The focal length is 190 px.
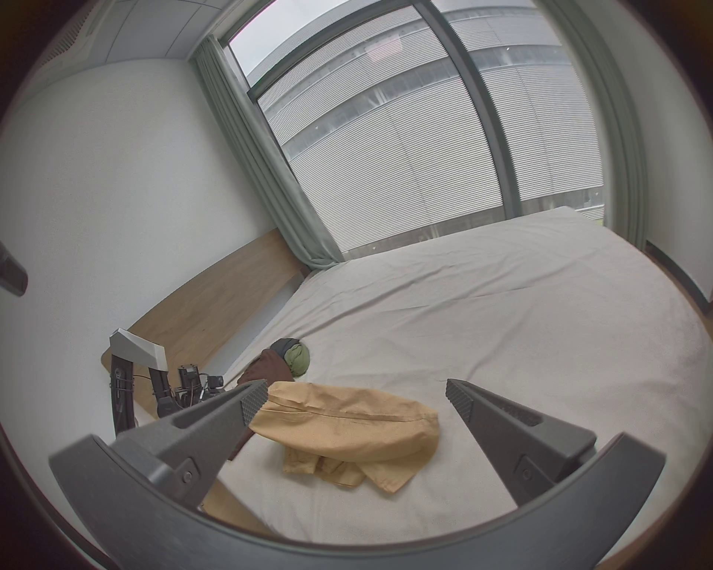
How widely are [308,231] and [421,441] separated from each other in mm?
1428

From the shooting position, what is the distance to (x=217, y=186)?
108.6 cm

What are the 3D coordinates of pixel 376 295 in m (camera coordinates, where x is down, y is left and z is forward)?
(0.049, -0.095, 0.872)

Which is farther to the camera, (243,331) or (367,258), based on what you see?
(367,258)

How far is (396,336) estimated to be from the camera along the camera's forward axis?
0.612 meters

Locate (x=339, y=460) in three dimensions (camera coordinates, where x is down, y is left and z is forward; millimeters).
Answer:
(383, 36, 327)

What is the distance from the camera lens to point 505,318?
1.503 feet

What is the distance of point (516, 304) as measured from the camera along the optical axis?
47.4 centimetres

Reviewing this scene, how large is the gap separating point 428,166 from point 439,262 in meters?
0.680

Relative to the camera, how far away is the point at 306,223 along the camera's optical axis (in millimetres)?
1389

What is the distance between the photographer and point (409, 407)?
34.1 cm

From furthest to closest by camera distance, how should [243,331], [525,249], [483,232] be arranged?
[243,331], [483,232], [525,249]

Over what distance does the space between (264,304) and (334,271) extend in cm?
54.9

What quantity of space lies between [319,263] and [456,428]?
1.393 metres

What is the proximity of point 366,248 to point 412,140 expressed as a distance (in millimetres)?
834

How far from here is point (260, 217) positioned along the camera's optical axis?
137.3 cm

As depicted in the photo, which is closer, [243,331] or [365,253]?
[243,331]

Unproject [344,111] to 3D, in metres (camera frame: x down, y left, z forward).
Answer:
(-1.143, 0.073, 0.994)

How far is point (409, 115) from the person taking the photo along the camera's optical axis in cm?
92.3

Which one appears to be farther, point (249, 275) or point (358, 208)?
point (358, 208)

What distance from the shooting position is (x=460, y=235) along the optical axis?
3.427 feet

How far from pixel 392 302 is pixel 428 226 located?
30.27 inches

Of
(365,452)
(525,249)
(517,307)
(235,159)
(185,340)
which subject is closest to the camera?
(365,452)
